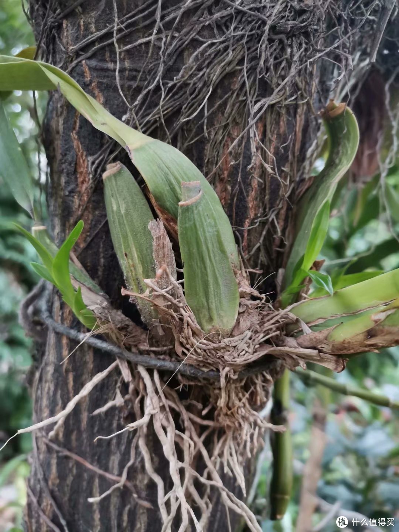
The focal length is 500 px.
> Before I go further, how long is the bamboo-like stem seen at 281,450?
It measures roughly 9.0 cm.
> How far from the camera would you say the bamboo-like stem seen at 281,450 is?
It's 30.2 cm away.
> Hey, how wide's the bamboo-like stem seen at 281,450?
The bamboo-like stem seen at 281,450: about 1.2 cm.
